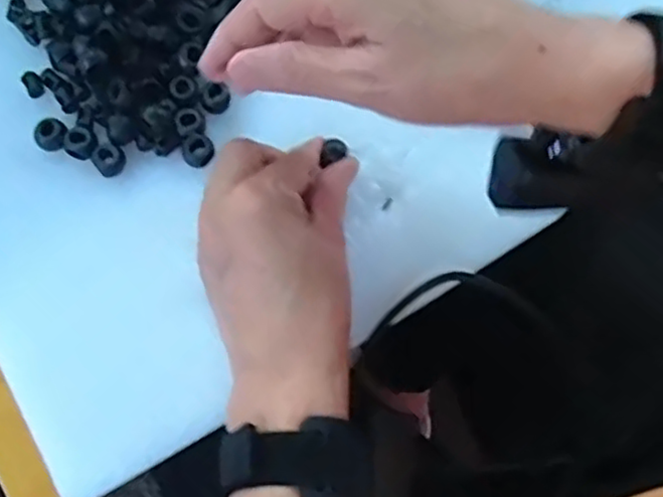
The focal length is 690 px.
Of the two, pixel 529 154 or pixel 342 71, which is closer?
pixel 342 71

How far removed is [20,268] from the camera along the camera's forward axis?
359 millimetres

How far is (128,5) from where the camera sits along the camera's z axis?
1.287ft

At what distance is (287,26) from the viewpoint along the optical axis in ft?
0.959

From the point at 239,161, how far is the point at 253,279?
0.065 m

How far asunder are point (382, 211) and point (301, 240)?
8.8cm

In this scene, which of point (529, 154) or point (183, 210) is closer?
point (529, 154)

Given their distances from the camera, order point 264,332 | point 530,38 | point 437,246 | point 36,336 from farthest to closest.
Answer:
point 437,246 > point 36,336 > point 264,332 > point 530,38

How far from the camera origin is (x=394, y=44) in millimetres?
269

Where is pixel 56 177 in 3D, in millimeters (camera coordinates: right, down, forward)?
(-155, -40, 376)

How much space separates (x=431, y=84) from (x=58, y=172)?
22.0 cm

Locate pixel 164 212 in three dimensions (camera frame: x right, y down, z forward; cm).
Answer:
(-9.5, -2.0, 38.3)

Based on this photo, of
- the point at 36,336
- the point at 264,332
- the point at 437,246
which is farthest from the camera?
the point at 437,246

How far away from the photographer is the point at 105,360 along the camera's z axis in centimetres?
35.6

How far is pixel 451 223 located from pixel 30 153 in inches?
9.52

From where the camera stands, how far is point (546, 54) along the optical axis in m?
0.266

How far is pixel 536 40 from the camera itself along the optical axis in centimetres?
26.8

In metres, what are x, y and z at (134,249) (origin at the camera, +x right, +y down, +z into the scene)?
(-0.111, 0.000, 0.377)

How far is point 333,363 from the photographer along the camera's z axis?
1.022 feet

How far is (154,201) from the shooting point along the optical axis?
38.3 centimetres

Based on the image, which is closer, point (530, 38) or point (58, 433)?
point (530, 38)

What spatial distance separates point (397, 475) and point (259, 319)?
0.374 feet

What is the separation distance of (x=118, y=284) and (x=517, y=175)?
21.5 cm
